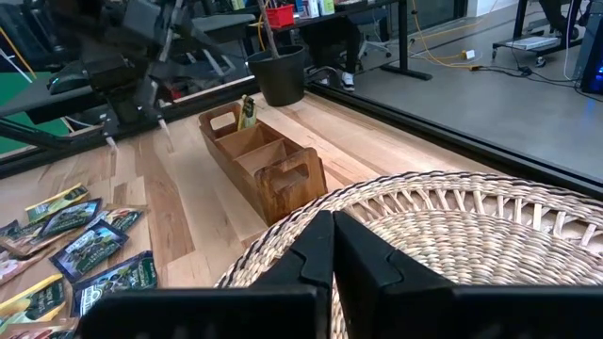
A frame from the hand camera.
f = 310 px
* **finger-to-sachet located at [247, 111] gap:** 39 centimetres
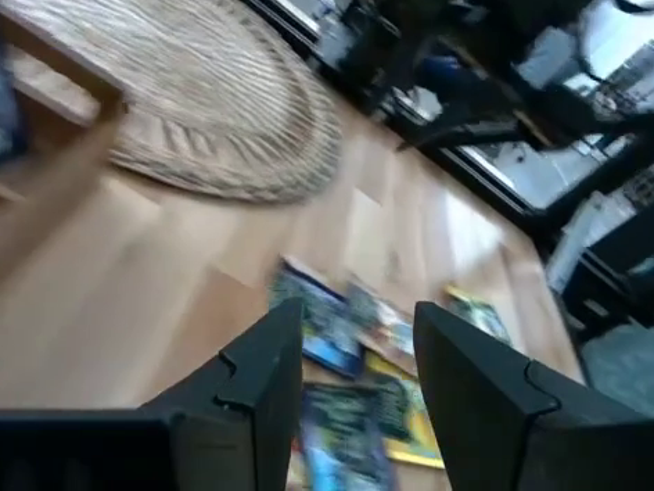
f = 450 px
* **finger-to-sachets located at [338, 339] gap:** 19 centimetres
